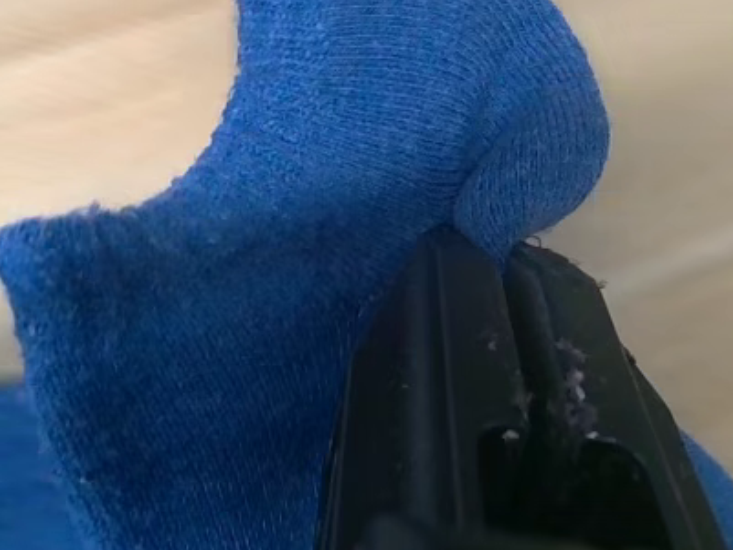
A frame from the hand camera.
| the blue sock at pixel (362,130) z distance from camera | 9.3 cm |
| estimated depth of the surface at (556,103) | 9.3 cm |
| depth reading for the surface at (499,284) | 8.2 cm |
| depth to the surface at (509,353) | 6.9 cm |
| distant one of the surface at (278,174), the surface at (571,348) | the surface at (278,174) |
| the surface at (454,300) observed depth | 7.6 cm |
